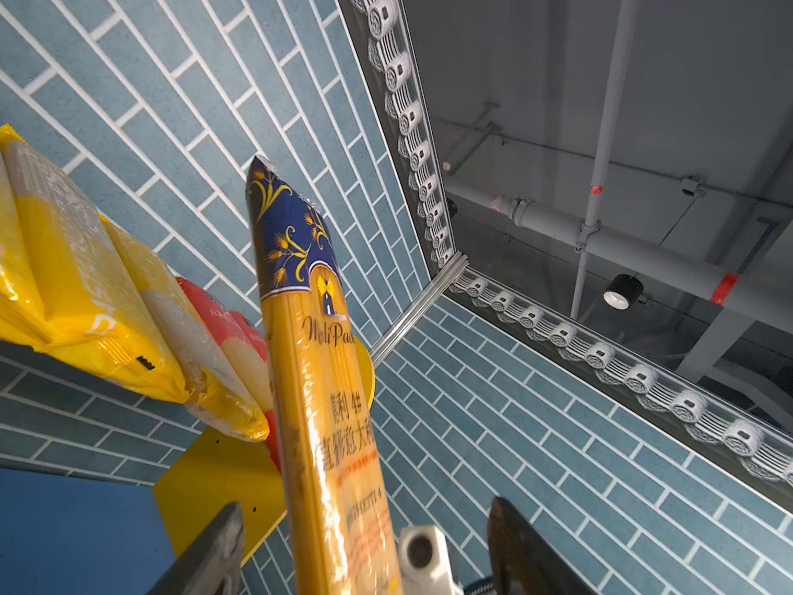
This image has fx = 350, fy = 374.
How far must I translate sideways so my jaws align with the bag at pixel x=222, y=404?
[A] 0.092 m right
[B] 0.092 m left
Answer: B
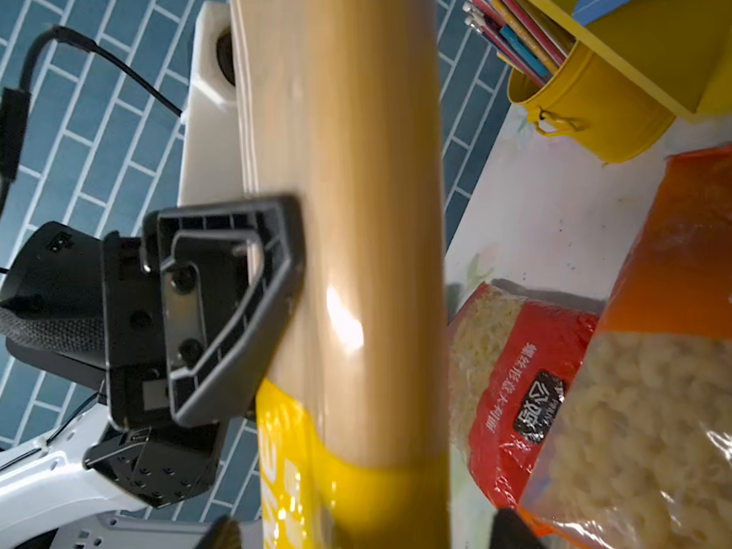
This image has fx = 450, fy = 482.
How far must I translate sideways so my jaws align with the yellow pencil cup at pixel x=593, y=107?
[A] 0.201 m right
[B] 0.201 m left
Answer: A
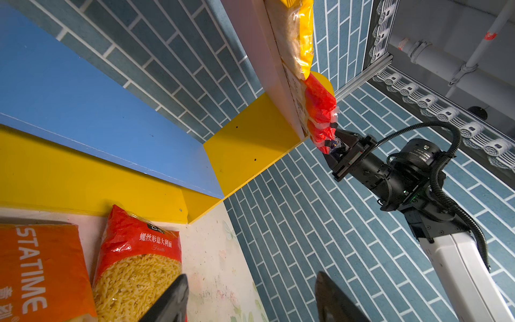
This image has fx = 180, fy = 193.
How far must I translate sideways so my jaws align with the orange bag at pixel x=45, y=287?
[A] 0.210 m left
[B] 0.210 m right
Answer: A
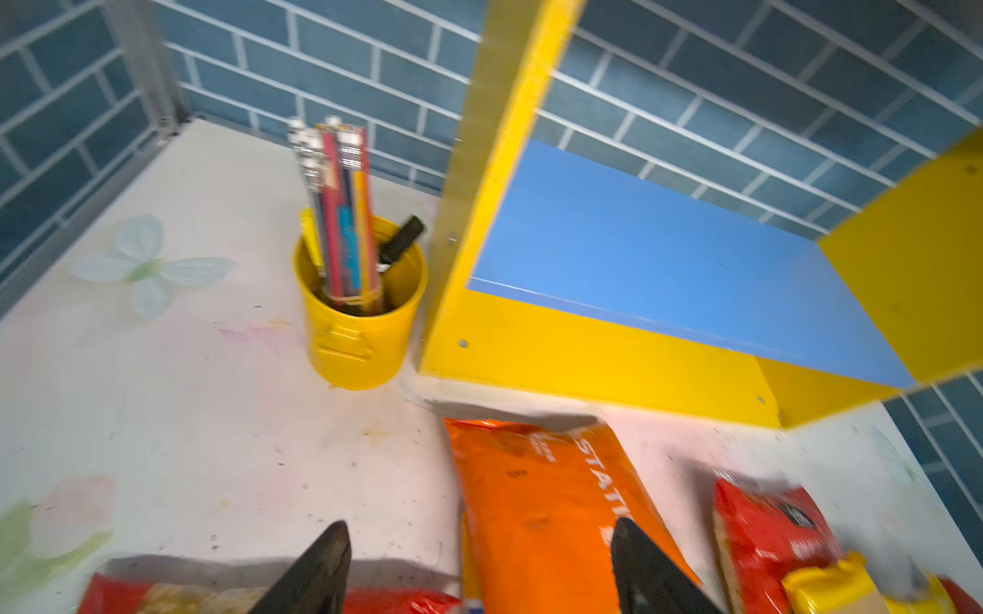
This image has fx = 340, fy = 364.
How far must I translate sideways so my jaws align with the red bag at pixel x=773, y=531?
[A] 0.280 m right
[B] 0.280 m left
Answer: A
